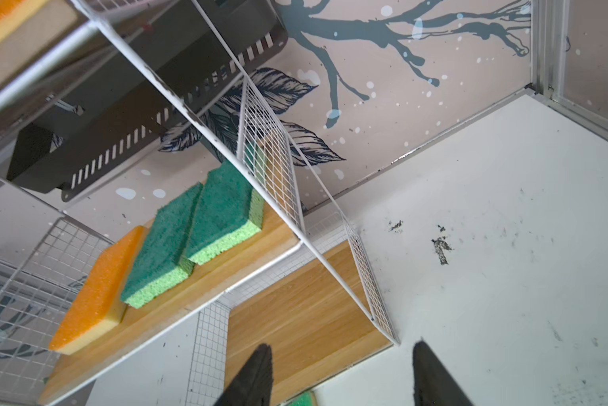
If this photo were printed and then turned round through a half circle, which side would the yellow sponge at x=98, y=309 be on, right or left?
=> right
If the gripper slid straight sideways into the yellow sponge, which side of the yellow sponge, as the camera sees it, would not take the hit, right or left?
=> left
